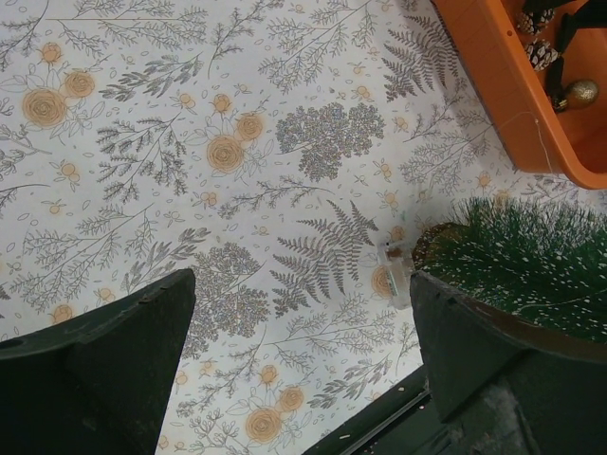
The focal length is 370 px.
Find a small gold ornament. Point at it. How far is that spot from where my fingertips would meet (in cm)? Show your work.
Where the fingertips would meet: at (300, 279), depth ~ 14.9 cm
Small gold ornament: at (580, 92), depth ~ 46.1 cm
Forward = object depth - fingertip depth = 46.1 - 14.9 = 31.2 cm
Right of the fingertips ~ 35.0 cm
Down from the fingertips ~ -19.4 cm
Total distance = sqrt(forward**2 + right**2 + down**2) = sqrt(31.2**2 + 35.0**2 + (-19.4)**2) = 50.7 cm
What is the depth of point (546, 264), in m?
0.21
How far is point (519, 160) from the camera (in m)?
0.46
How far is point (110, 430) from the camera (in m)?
0.09
